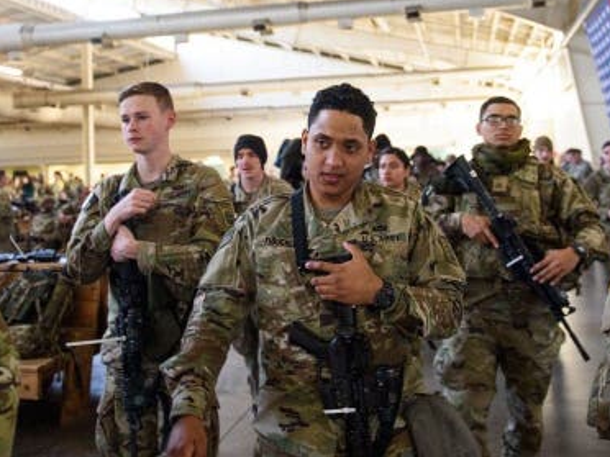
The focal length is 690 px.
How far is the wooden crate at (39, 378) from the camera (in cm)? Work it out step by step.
Opposite edges: (39, 358), (39, 400)
Real span ≈ 24.2 cm
Span in the image = 400 - 358 = 42 px
Distance from the camera = focal length · real span / span in the image = 690 · 24.2 / 42 = 397.6 cm
